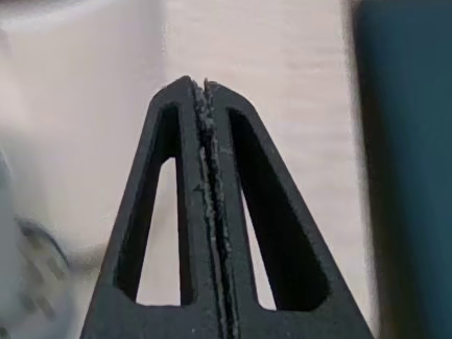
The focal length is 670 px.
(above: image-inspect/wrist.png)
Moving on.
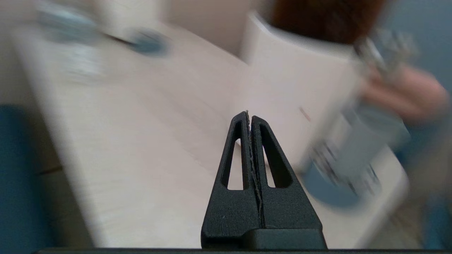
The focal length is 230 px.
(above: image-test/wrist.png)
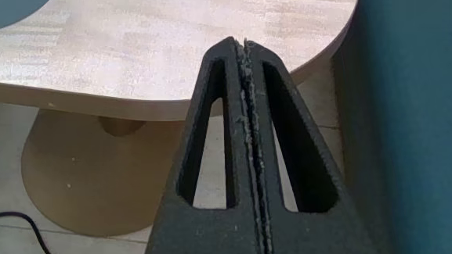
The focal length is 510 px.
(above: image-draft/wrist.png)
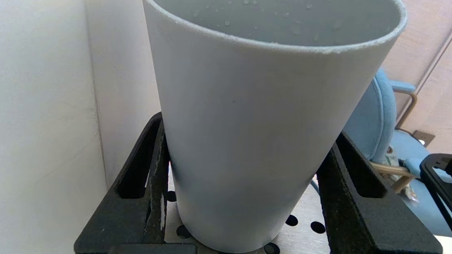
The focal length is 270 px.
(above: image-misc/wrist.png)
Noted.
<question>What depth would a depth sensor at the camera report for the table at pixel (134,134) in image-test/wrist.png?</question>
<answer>about 19.5 in</answer>
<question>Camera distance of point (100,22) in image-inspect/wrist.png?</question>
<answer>about 16.2 in</answer>
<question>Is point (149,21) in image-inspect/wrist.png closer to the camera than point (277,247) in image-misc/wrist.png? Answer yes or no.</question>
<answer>no</answer>
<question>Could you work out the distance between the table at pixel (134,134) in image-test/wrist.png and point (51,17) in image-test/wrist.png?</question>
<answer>about 32.4 in</answer>
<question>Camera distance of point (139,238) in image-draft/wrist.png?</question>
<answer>about 40.6 in</answer>
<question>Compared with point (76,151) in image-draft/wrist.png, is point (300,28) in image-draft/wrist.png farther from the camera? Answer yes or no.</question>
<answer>no</answer>
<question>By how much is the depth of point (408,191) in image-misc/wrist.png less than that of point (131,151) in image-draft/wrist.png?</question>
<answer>15.0 in</answer>
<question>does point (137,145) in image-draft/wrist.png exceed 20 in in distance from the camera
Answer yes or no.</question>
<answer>yes</answer>
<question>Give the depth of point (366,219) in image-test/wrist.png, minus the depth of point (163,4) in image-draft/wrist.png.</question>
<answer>2.1 in</answer>
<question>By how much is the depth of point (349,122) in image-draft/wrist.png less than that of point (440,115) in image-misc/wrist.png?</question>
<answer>8.9 in</answer>
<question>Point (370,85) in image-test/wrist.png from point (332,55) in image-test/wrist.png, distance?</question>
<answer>about 3.9 in</answer>
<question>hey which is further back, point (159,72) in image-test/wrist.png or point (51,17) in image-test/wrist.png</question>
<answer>point (51,17) in image-test/wrist.png</answer>
